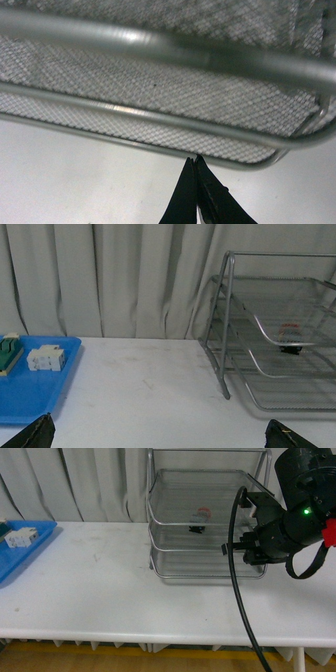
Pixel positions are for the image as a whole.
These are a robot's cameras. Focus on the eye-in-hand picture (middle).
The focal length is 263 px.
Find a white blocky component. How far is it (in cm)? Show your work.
Location: (47, 359)
Edge pixels: (27, 357), (64, 358)
Apparent size = sqrt((64 - 27)^2 + (358 - 357)^2) = 37 px
Physical size ≈ 8.3 cm
Distance from the camera = focal length * physical size / apparent size = 263 * 8.3 / 37 = 59.0 cm
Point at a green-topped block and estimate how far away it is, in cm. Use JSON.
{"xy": [3, 355], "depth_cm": 61.0}
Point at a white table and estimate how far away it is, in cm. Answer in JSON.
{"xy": [145, 418], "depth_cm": 48.0}
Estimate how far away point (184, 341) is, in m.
0.757
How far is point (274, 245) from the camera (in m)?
0.596
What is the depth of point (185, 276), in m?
0.639
